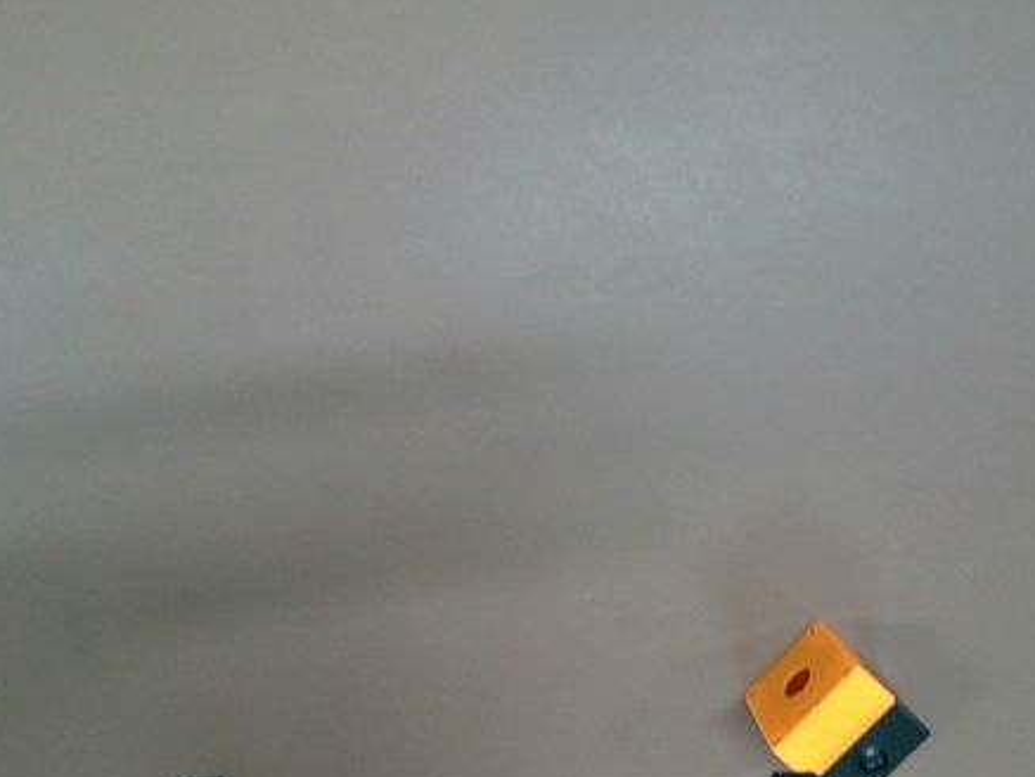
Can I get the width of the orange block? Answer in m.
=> 0.07 m
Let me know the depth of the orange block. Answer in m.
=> 0.53 m
